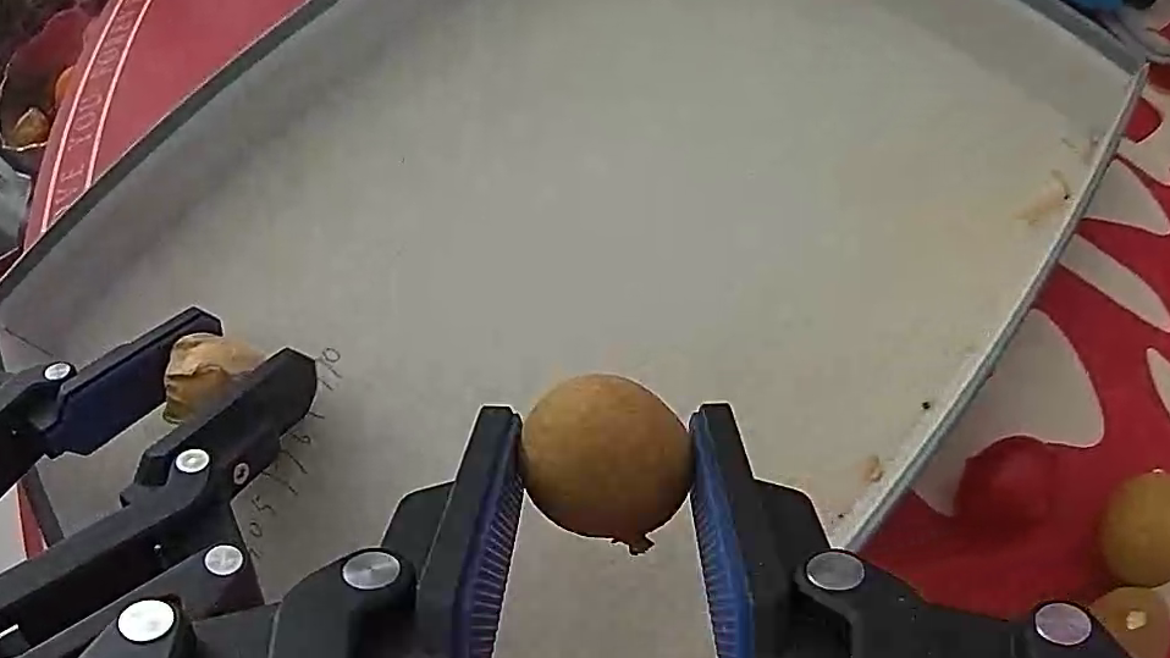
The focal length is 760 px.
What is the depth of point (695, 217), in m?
0.196
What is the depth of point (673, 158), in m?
0.207
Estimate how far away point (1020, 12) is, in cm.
19.0
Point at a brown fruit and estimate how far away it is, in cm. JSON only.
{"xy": [608, 459], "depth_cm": 10.4}
